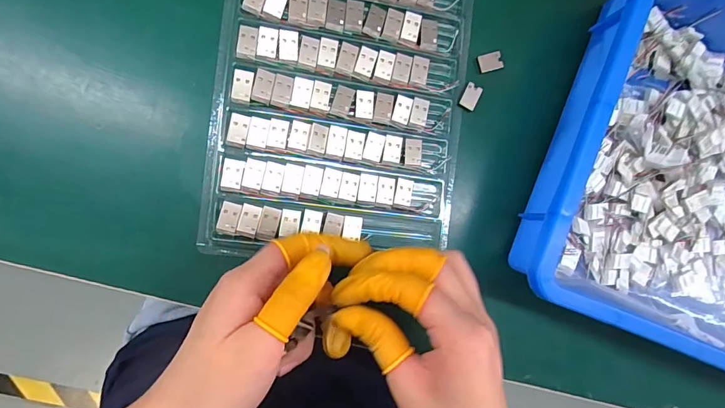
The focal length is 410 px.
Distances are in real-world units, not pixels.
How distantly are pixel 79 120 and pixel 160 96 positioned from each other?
49 millimetres

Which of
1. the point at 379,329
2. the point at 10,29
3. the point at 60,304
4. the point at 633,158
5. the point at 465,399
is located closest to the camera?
the point at 465,399

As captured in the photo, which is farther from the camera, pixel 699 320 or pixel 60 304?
pixel 60 304

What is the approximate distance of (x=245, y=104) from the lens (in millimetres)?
264

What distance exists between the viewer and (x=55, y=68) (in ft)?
0.82

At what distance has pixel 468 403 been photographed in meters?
0.20

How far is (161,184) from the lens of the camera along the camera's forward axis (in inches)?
10.28

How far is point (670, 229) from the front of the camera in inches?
12.28

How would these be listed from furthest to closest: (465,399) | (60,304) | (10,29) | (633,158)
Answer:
(60,304) > (633,158) > (10,29) > (465,399)

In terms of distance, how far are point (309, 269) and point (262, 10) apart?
169 millimetres

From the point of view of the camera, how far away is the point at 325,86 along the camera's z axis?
273mm

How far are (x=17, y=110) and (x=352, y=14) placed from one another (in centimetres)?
21.0

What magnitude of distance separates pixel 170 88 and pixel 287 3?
0.09 metres

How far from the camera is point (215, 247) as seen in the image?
26.6cm

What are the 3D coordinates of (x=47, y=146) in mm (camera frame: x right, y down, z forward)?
(-188, -34, 249)

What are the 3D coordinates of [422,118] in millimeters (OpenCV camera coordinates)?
(41, -59, 286)

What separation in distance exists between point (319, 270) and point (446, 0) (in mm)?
207

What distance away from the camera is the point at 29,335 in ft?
3.10

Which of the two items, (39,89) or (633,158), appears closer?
(39,89)

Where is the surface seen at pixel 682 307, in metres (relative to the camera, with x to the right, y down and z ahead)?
(0.255, 0.082, 0.327)

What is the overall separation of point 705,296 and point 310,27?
0.36 meters

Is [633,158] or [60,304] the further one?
[60,304]

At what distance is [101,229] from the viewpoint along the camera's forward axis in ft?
0.84
